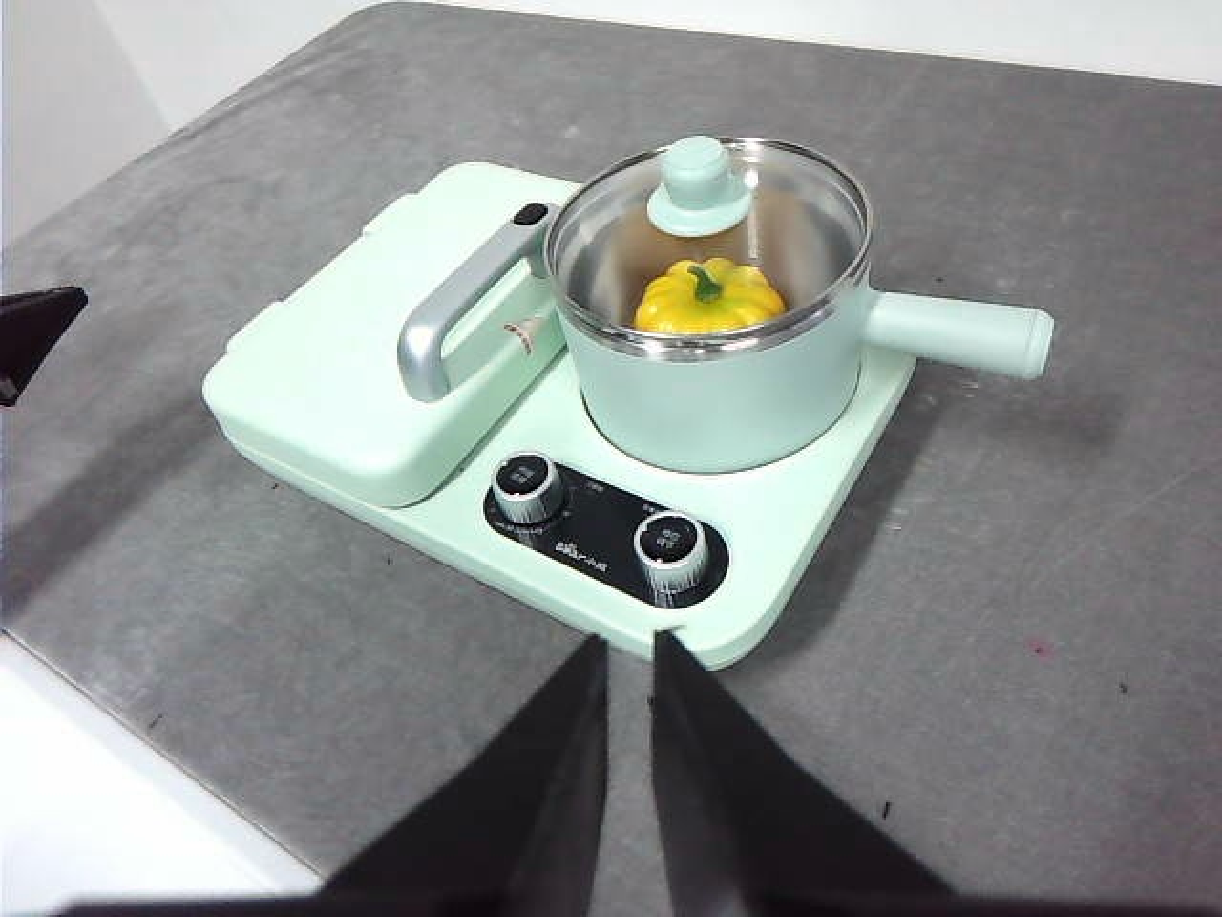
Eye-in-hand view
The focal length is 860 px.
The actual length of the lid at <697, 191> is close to 0.153 m.
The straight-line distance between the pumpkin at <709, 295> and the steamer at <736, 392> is 0.074 m.
